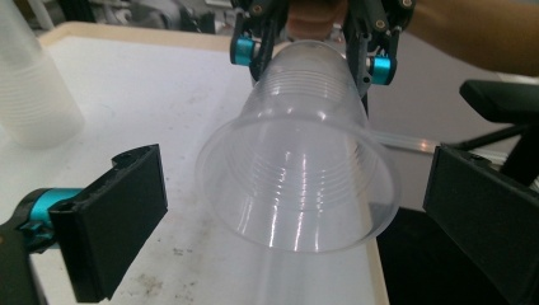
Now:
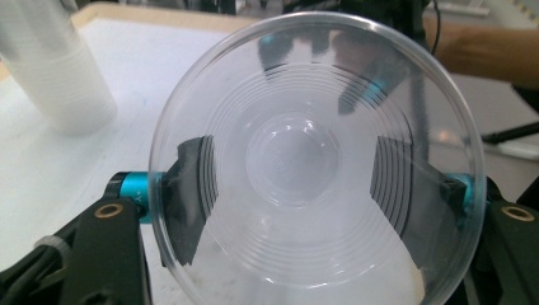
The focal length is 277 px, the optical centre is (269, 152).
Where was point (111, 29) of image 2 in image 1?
[82, 47]
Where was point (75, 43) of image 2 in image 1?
[38, 56]
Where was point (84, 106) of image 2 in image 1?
[48, 117]
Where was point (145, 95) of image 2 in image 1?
[114, 108]
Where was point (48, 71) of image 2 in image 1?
[9, 83]
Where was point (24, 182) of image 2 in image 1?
out of view
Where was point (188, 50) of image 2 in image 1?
[159, 65]
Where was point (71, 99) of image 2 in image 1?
[34, 111]
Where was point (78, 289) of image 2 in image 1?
on the gripper
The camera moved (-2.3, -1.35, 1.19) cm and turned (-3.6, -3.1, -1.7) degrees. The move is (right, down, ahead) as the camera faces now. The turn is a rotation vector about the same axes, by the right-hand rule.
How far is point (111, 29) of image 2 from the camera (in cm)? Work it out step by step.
Match in image 1: (82, 47)
Lens distortion: small
With the camera's turn undone = (82, 47) rotated by (3.6, 3.1, 1.7) degrees = (102, 25)
Shift in x = 102 - 111 = -9 px, too small to triangulate
Depth ~ 47.8 cm
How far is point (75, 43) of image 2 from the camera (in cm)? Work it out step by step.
Match in image 1: (38, 56)
Lens distortion: small
With the camera's turn undone = (38, 56) rotated by (3.6, 3.1, 1.7) degrees = (60, 34)
Shift in x = 60 - 75 = -15 px
Pixels from centre = 60 - 269 = -209 px
Depth = (focal length * move right - pixels from centre * move ahead) / shift = (277 * (-2.3) - (-209) * 1.19) / (-15) = (-637.1 - (-248.71)) / (-15) = -388.39 / (-15) = 25.9 cm
